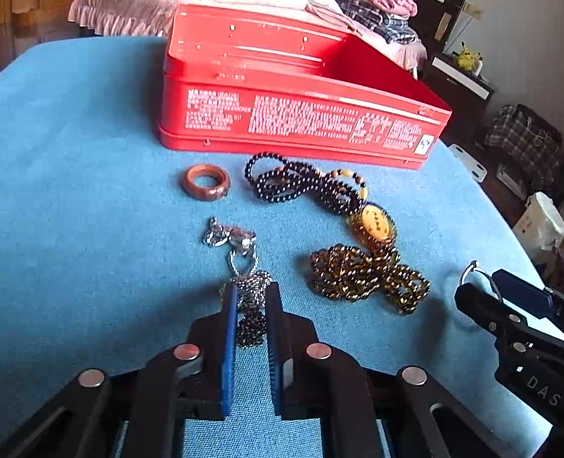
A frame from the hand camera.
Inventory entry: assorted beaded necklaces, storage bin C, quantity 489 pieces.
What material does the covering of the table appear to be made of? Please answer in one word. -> Fabric
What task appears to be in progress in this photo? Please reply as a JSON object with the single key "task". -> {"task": "picking up jewellery from a cloth-covered table, possibly to place it in an open container"}
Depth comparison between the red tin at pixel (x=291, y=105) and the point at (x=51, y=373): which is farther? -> The red tin at pixel (x=291, y=105)
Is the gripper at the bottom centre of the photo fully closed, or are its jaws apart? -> Open, with jaws apart
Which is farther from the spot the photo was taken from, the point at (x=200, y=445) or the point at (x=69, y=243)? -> The point at (x=69, y=243)
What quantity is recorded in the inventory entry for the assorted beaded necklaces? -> 489 pieces
